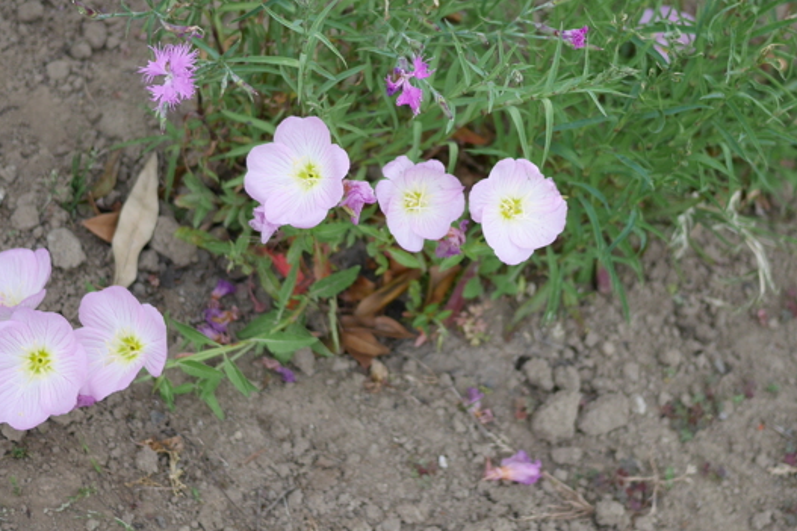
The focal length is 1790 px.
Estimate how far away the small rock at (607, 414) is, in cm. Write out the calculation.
Endpoints: (578, 427), (630, 403)
Actual span ≈ 2.8 cm
Span in pixels = √((630 − 578)² + (427 − 403)²) = 57 px
Distance from the camera = focal length × actual span / span in pixels = 1790 × 2.8 / 57 = 87.9 cm
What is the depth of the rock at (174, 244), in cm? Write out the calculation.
Endpoints: (160, 214), (196, 261)
Actual span ≈ 3.3 cm
Span in pixels = √((196 − 160)² + (261 − 214)²) = 59 px
Distance from the camera = focal length × actual span / span in pixels = 1790 × 3.3 / 59 = 100.1 cm
